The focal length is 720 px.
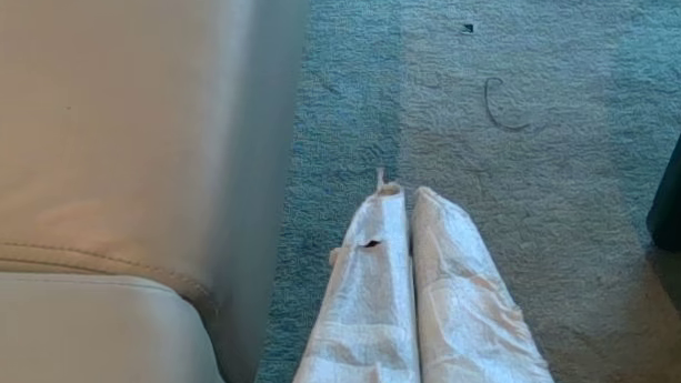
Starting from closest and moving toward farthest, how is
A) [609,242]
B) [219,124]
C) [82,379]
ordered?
[82,379] < [219,124] < [609,242]

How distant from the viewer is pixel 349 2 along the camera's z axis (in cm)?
110.4

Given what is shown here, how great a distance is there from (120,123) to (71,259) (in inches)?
3.20

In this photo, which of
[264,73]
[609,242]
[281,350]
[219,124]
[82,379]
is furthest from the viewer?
[609,242]

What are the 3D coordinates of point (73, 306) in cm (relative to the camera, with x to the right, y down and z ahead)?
(-12.4, 5.4, 32.8)

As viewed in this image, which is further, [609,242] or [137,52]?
[609,242]

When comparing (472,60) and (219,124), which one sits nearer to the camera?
(219,124)

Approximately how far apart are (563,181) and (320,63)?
0.369 meters

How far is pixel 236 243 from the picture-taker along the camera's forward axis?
1.297ft

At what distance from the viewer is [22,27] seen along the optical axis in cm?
41.6

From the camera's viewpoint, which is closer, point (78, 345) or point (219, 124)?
point (78, 345)

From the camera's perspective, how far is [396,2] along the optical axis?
1102mm

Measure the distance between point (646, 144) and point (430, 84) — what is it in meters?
0.291

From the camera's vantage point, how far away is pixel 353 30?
1.068 m

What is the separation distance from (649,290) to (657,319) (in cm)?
3.6

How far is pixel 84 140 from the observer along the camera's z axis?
379mm

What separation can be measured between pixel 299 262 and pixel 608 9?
0.619 metres

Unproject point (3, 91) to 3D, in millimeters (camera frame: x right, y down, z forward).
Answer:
(-182, -53, 392)

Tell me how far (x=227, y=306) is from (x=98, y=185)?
9.3 cm

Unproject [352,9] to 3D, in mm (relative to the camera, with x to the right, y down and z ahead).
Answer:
(17, -267, 1094)

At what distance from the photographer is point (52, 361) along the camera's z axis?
0.310 meters

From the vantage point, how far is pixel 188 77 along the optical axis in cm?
41.1

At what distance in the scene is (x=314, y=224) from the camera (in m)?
0.868
